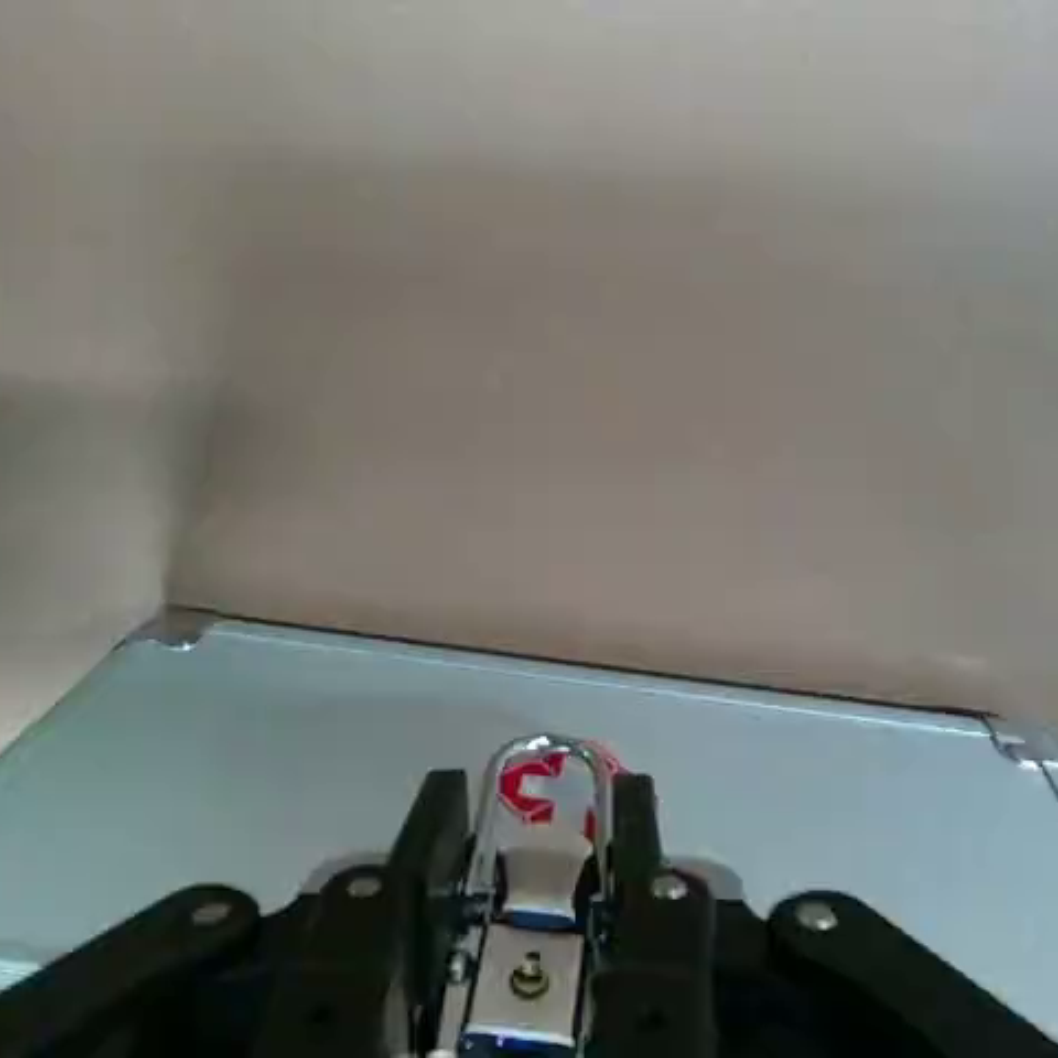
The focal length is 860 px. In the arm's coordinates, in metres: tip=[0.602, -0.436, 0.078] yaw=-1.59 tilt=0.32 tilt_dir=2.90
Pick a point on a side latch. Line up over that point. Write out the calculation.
Side latch: pixel (536, 955)
Spot straight below the gripper: (542, 818)
Error right in the image: about 0.002 m
Error up in the image: about -0.004 m
Image right, in the arm's axes = (cos(yaw), sin(yaw)) = (cos(-1.59), sin(-1.59)) = (-0.019, -1.000)
Image up, in the arm's axes = (-sin(yaw), cos(yaw)) = (1.000, -0.019)
Move = error right * image right + error up * image up = 0.002 * (-0.019, -1.000) + (-0.004) * (1.000, -0.019) = (-0.004, -0.002) m
Target = tip + move = (0.602, -0.436) + (-0.004, -0.002) = (0.598, -0.438) m
Length of the move = sqrt((-0.004)^2 + (-0.002)^2) = 0.004 m
Lined up before the move (within 0.02 m)? 0.004 < 0.02, so yes
